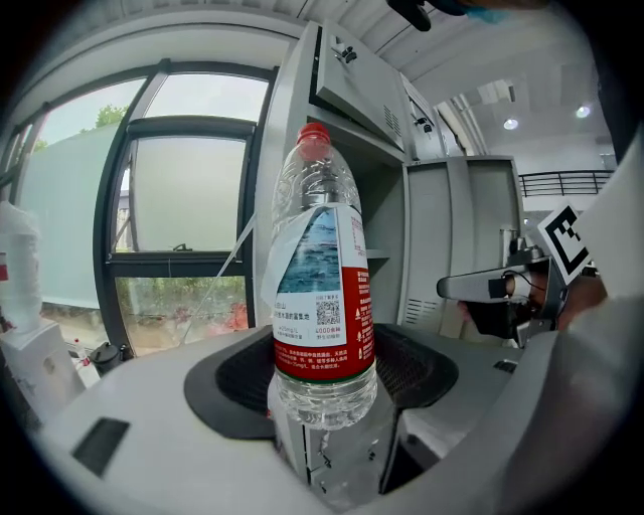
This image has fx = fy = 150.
Out of the point at (248,259) and the bottle at (320,293), which one is the farther away? Answer in a sentence.
Comparing how far the point at (248,259) and the bottle at (320,293) are from the camera, the farther is the point at (248,259).
Which one is closer to the lens, the point at (300,319) or the point at (454,326), in this image? Answer in a sentence.
The point at (300,319) and the point at (454,326) differ in depth, and the closer of them is the point at (300,319).
Depth estimate for the point at (376,216), please. Answer in centimeters. Answer in a sentence.
The estimated depth of the point at (376,216) from the camera is 40.7 cm.
Looking at this photo, what's the depth of the point at (306,341)? Answer in centimeters. Tell me briefly.
The camera depth at the point at (306,341) is 6.1 cm.
